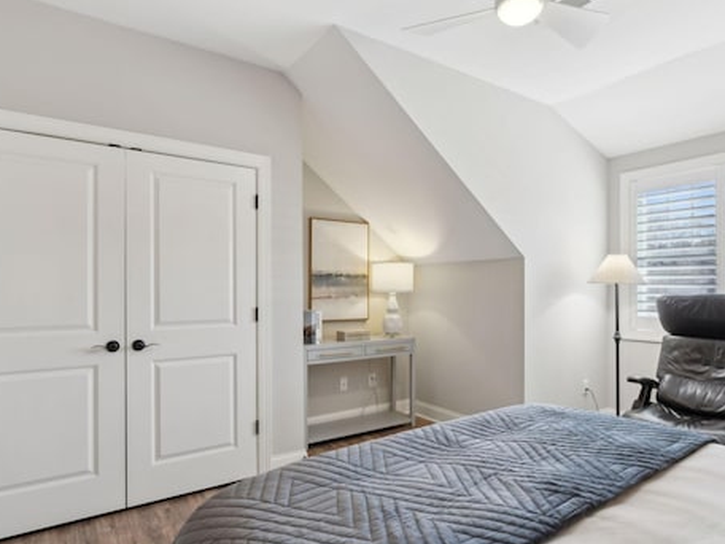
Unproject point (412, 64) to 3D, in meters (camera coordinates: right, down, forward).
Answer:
(0.31, -1.28, 3.04)

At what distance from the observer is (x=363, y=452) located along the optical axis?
1.53 m

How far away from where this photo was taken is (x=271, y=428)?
315 centimetres

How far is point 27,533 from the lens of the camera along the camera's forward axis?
7.96ft

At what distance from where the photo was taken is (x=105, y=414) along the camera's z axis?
2.63m

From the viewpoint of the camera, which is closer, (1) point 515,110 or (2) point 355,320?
(1) point 515,110

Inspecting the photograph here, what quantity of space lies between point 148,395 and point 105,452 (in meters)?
0.35

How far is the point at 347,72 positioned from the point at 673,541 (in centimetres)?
278

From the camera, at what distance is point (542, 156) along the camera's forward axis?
3.77 m

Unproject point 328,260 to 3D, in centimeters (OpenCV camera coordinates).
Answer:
(-29, -10, 421)

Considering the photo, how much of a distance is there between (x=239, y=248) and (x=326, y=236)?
1.23 m

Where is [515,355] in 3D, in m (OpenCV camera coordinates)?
(1.16, 0.63, 3.60)

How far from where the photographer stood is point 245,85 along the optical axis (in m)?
3.14

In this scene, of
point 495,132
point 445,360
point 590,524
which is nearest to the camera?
point 590,524

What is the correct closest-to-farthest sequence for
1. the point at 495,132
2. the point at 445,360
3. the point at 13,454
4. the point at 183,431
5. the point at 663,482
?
1. the point at 663,482
2. the point at 13,454
3. the point at 183,431
4. the point at 495,132
5. the point at 445,360

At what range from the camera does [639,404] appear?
3137 millimetres

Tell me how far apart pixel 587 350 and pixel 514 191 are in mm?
1525

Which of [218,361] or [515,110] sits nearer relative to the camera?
[218,361]

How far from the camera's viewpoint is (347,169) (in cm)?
394

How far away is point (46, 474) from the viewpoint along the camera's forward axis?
248 centimetres

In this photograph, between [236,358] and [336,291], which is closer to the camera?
[236,358]

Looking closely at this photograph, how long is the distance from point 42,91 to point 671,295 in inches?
164

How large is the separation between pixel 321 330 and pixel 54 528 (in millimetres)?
2192
